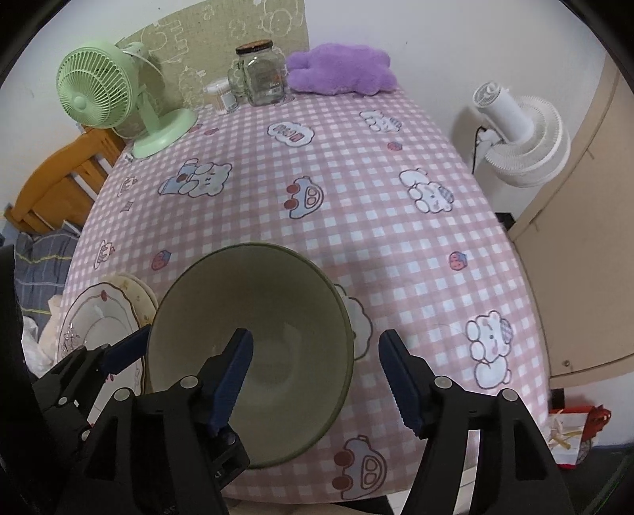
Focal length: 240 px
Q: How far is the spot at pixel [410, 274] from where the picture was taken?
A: 23 cm
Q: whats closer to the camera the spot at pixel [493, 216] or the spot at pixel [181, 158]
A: the spot at pixel [493, 216]
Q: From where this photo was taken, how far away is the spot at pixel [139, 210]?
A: 31 cm
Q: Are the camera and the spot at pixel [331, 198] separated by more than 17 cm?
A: yes
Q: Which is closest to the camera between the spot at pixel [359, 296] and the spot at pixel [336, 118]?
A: the spot at pixel [359, 296]
